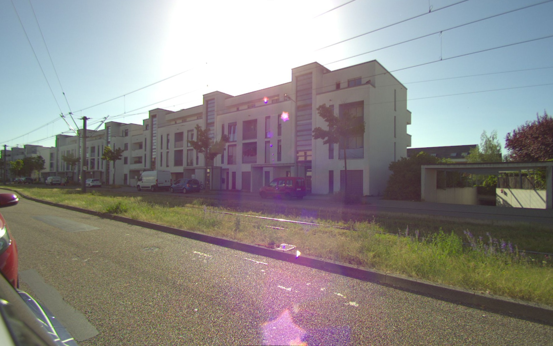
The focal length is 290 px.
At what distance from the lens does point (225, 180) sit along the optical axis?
39659 millimetres

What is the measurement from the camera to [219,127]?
3869 centimetres

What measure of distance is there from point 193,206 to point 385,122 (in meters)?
21.8

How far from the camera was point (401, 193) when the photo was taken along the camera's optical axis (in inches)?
848

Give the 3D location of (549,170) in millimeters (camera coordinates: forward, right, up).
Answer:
(15847, 15266, 87)

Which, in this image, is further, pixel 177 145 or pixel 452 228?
pixel 177 145

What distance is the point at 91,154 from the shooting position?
2636 inches

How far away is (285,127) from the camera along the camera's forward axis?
1243 inches

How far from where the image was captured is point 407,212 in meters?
13.4

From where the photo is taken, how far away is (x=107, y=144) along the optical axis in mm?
53735

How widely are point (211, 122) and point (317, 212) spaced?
31.8m

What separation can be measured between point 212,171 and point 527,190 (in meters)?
29.9

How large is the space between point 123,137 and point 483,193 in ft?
208

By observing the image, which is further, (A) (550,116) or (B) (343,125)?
(A) (550,116)

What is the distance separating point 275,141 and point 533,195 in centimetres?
2275

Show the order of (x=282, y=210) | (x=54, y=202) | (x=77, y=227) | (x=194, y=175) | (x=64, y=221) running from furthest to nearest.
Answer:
1. (x=194, y=175)
2. (x=54, y=202)
3. (x=282, y=210)
4. (x=64, y=221)
5. (x=77, y=227)

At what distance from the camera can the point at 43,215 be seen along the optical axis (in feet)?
37.5

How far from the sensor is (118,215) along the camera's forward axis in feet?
33.2

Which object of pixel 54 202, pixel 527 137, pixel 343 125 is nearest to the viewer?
pixel 54 202

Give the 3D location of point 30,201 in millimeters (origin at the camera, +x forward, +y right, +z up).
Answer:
(17932, -15089, -1805)

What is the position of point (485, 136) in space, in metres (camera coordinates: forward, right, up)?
(49.63, 36.89, 5.96)

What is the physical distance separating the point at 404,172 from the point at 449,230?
15469mm

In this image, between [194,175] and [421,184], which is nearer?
[421,184]
